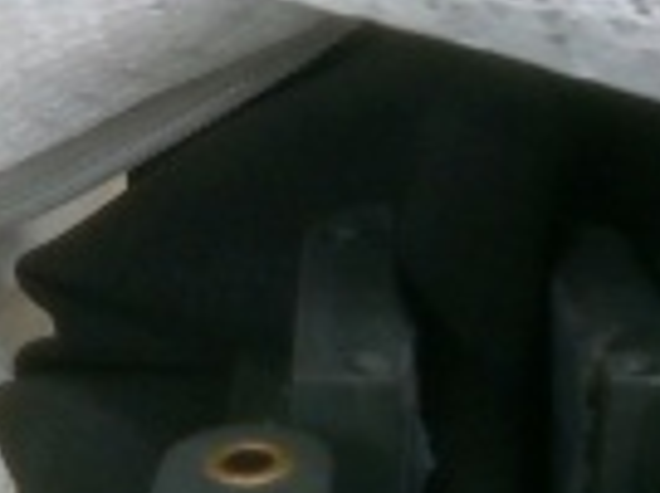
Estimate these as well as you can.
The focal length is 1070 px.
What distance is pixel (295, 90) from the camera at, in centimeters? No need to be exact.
10 cm
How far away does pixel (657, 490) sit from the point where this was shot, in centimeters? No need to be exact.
7 cm
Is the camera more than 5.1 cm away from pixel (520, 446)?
yes
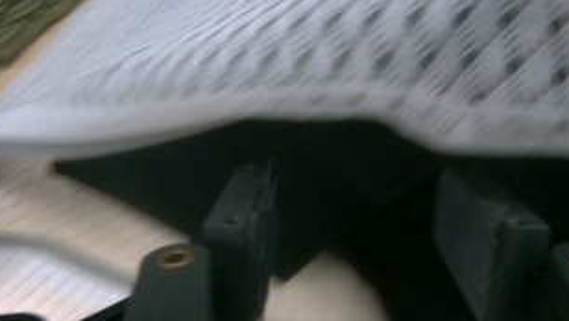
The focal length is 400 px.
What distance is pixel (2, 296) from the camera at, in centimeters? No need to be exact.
16 cm
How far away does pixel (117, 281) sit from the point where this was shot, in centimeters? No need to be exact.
16 cm
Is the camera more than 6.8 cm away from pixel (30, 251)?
yes
